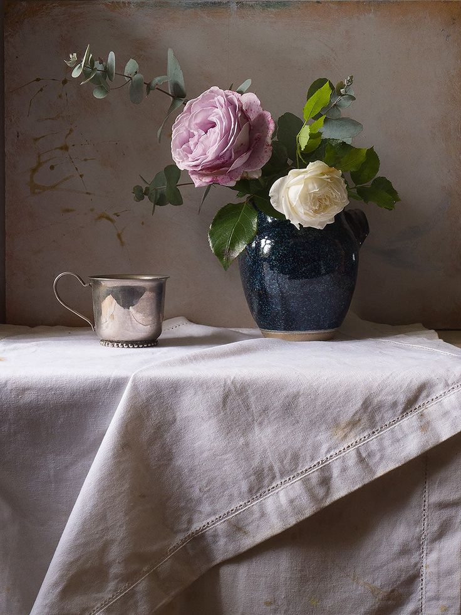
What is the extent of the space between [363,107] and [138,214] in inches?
16.8

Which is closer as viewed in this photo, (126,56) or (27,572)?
(27,572)

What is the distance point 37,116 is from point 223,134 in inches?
17.1

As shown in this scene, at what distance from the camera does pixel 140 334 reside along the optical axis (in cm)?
81

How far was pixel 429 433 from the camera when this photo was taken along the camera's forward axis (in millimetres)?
618

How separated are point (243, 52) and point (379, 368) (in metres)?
0.61

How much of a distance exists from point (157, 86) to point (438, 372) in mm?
652

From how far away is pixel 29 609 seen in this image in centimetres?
65

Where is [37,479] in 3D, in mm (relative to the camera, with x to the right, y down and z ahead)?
(-213, 190, 646)

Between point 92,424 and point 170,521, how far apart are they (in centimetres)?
14

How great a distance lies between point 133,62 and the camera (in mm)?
852

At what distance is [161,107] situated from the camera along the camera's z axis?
39.2 inches

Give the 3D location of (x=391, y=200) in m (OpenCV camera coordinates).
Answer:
(0.24, -0.16, 0.86)

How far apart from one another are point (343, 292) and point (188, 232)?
1.05 ft

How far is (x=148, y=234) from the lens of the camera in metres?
1.02

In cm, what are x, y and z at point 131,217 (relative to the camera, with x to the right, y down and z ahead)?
(-17, -16, 102)

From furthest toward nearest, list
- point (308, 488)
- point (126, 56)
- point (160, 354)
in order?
1. point (126, 56)
2. point (160, 354)
3. point (308, 488)

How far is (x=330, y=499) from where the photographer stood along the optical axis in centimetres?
61

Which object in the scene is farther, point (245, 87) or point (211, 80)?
point (211, 80)

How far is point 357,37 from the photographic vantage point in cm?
98

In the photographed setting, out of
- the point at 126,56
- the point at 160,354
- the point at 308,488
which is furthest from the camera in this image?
the point at 126,56

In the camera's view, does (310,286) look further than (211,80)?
No

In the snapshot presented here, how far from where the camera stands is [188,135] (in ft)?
2.52
